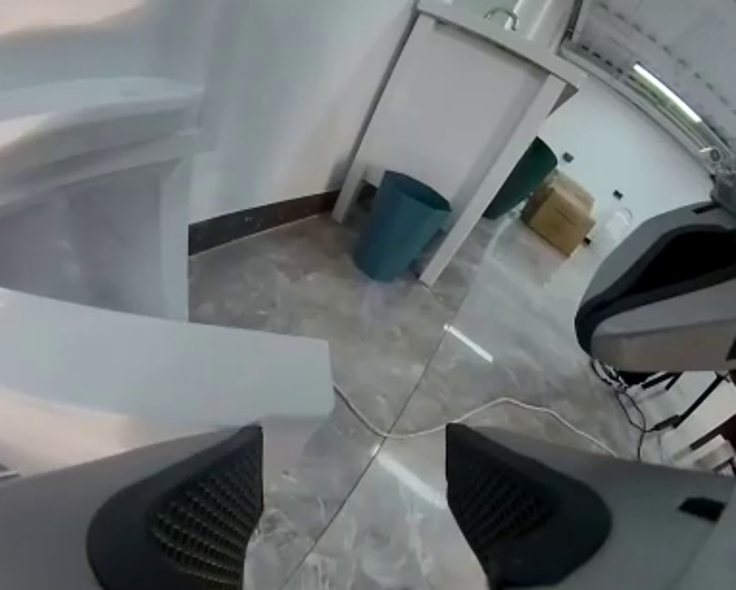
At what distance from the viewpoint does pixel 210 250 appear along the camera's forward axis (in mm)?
699

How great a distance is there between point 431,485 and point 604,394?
106.5 cm

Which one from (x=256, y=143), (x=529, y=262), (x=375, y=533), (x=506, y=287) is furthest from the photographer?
(x=529, y=262)

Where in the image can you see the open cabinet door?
(70,348)

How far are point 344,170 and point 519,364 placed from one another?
0.93 m

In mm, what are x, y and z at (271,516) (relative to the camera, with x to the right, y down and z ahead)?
(-142, 334, 363)

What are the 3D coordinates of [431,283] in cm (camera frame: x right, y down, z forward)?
(22.9, -4.1, 103.4)

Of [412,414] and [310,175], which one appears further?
[310,175]

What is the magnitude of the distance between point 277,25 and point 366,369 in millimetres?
745

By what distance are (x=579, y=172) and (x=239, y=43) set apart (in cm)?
576.0

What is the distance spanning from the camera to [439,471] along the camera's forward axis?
1.741 ft

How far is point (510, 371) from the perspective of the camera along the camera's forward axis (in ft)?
2.87

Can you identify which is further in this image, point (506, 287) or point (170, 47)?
point (506, 287)

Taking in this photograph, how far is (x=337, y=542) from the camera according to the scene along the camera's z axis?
369 mm

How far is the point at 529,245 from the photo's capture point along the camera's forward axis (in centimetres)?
221.6

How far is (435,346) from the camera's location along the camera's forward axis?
0.81 meters

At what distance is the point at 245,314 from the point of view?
2.004 ft

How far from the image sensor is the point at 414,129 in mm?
846
